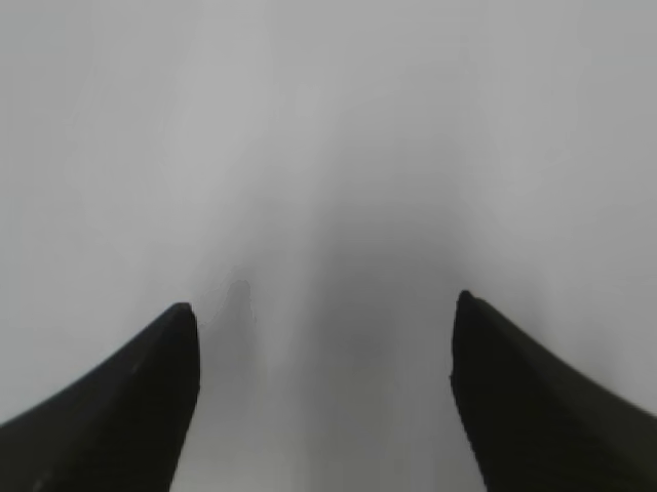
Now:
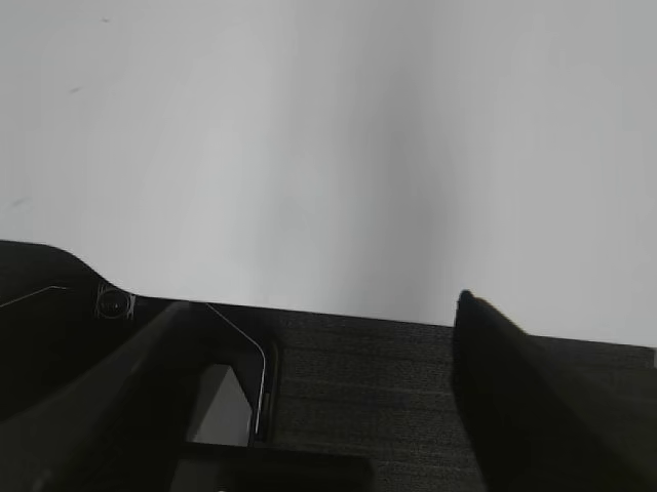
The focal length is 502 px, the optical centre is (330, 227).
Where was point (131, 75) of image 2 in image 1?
out of view
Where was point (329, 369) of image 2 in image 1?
out of view
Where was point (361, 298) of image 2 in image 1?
out of view
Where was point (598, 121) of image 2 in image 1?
out of view
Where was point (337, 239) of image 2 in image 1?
out of view
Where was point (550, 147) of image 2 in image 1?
out of view
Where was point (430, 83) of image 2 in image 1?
out of view
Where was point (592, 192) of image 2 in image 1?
out of view
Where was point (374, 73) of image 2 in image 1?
out of view
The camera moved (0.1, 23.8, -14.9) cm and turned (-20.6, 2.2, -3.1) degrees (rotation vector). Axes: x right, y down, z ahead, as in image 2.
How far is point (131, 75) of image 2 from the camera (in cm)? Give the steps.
Same point in image 1: out of view, so can't triangulate
Depth ~ 30.1 cm
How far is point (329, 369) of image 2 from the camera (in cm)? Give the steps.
Same point in image 1: out of view, so can't triangulate
Depth ~ 106.8 cm
